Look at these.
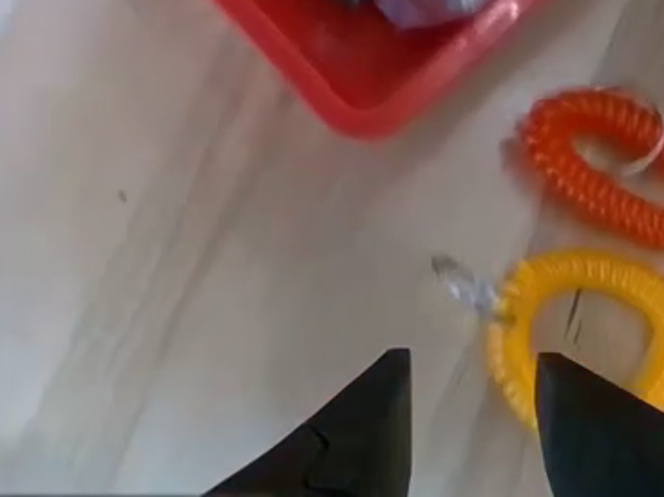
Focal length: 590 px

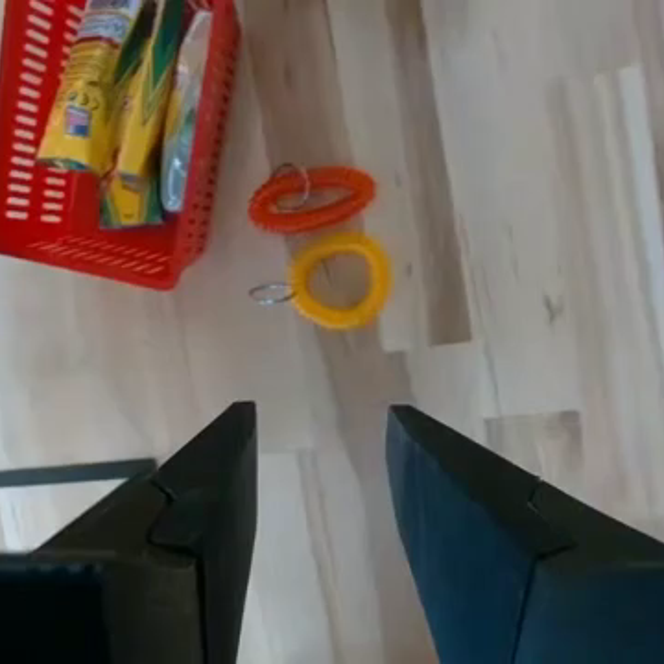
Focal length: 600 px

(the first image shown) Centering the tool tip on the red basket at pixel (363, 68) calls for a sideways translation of 2.4 cm left.
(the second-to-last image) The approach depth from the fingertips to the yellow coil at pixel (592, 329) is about 4.2 cm.
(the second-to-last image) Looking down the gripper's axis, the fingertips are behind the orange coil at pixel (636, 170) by 5.2 cm.
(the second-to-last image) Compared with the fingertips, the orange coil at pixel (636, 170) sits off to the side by 4.4 cm right.
